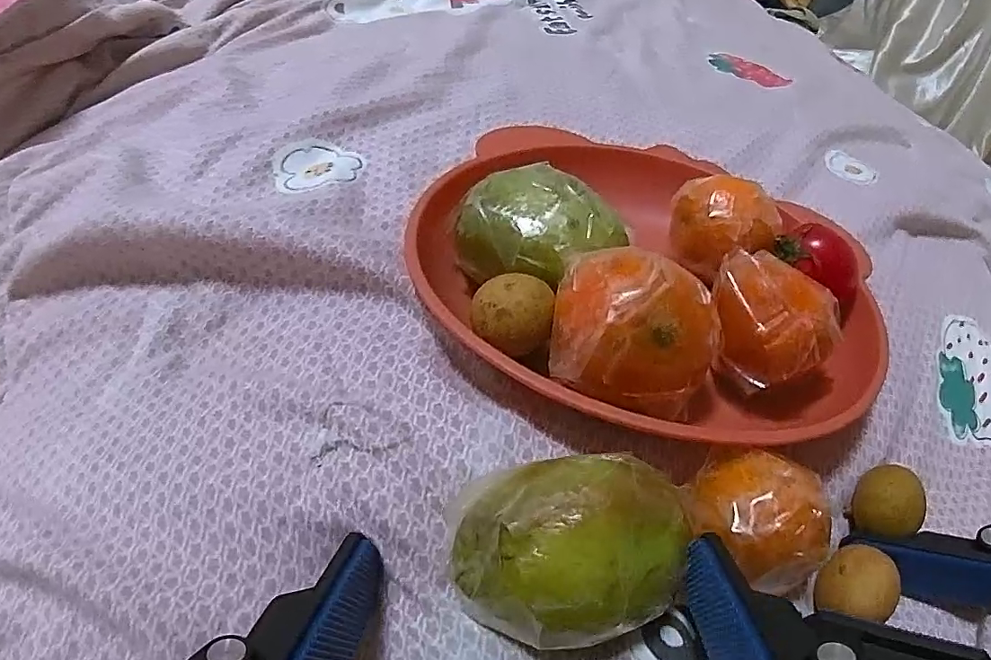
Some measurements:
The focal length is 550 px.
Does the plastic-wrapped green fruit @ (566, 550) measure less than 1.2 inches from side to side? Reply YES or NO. NO
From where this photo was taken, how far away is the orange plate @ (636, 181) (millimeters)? 198
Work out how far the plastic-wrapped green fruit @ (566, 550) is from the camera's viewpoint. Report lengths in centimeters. 9.5
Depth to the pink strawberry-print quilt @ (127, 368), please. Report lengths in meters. 0.132
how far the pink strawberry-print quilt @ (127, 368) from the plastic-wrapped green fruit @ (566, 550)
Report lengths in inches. 5.4
